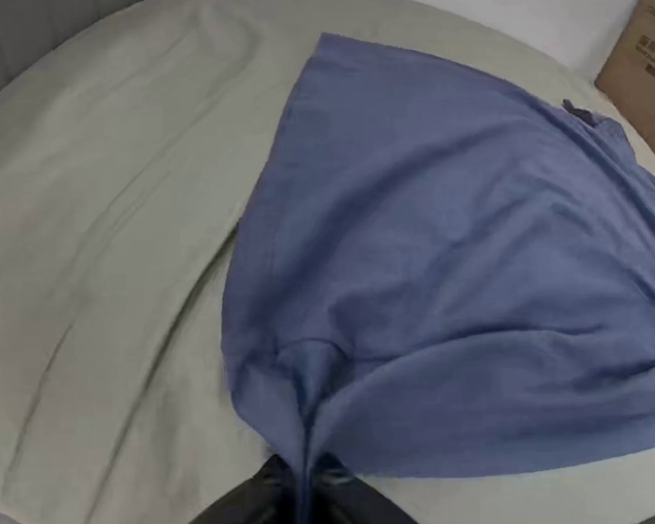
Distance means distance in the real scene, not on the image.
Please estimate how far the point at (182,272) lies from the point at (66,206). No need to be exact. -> 11 cm
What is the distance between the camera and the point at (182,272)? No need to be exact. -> 15 cm
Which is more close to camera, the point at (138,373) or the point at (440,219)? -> the point at (138,373)
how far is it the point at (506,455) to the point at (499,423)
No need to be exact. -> 2 cm
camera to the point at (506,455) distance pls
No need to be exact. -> 14 cm
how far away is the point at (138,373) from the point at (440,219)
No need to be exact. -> 19 cm
